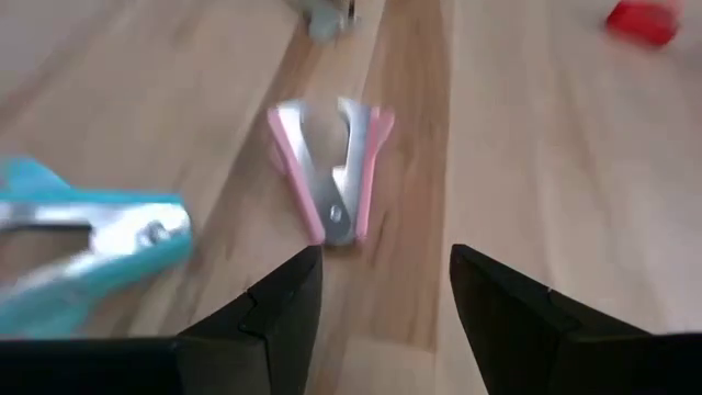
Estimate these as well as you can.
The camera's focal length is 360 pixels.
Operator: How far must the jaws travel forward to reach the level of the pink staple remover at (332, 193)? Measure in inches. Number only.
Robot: 1.0
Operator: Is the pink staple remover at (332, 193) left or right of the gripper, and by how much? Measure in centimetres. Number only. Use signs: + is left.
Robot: 2.0
